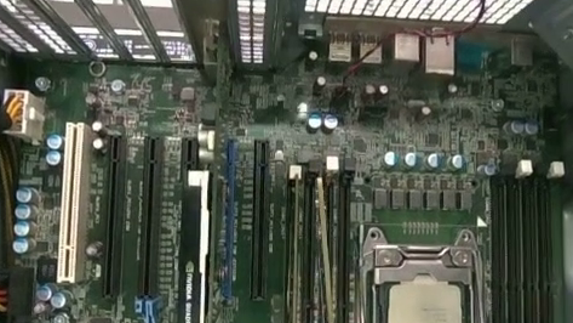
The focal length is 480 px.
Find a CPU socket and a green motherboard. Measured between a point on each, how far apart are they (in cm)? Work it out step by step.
CPU socket: at (425, 309), depth ≈ 27.5 cm
Green motherboard: at (416, 143), depth ≈ 29.1 cm
Difference in the image plane ≈ 9.6 cm
Depth difference = 29.1 - 27.5 = 1.6 cm
Straight-line distance = √(difference in the image plane² + depth difference²) = √(9.6² + 1.6²) = 9.7 cm
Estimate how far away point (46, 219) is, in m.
0.264
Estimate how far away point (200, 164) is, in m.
0.271
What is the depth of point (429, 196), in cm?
28.3
